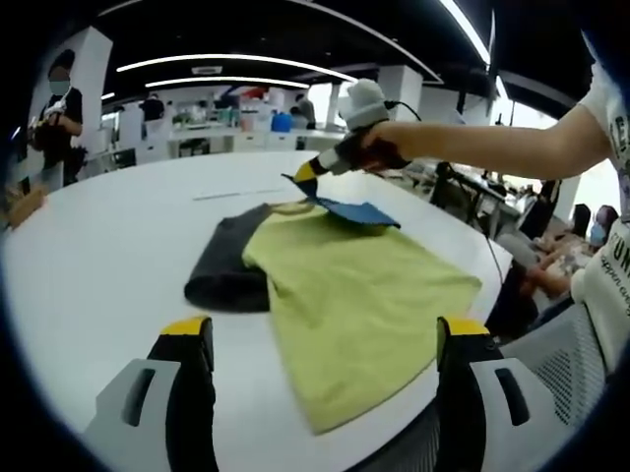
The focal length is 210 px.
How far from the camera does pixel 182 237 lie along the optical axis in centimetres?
32.2

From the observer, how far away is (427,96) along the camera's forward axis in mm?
3570

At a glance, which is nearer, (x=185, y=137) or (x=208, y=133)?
(x=185, y=137)

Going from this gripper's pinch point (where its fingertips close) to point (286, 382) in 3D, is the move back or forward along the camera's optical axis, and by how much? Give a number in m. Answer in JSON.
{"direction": "forward", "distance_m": 0.039}

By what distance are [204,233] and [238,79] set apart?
6359 millimetres

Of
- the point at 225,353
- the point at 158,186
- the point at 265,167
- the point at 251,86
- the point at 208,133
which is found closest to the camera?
the point at 225,353

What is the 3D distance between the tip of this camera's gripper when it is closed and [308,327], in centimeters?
11.5

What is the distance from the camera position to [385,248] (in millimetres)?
385

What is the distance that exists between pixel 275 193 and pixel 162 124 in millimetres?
2153

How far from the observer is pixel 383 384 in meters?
0.166

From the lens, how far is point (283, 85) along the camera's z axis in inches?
202.03

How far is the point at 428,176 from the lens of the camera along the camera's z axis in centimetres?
242.6

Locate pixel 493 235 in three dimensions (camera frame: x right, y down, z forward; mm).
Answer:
(1596, 27, 1488)

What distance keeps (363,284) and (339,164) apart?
18.3cm

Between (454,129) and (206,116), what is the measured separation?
6.403m

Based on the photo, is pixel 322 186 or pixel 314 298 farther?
pixel 322 186

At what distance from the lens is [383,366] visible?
0.186m

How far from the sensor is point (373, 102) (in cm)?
26.5

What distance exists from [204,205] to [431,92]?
5.112 m

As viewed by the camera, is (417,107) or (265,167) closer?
(265,167)

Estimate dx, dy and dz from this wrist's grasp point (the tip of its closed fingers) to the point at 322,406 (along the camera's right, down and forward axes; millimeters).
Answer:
(1, 111, 19)

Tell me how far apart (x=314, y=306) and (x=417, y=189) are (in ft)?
9.590

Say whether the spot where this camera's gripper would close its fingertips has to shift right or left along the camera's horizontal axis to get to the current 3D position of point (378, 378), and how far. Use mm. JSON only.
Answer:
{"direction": "right", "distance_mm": 59}

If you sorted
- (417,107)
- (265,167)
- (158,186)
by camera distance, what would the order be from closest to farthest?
(158,186)
(265,167)
(417,107)

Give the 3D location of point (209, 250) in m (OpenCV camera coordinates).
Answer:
(-0.180, 0.027, 0.291)

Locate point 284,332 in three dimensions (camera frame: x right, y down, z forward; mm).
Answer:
(-44, 113, 213)

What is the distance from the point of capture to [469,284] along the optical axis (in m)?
0.315
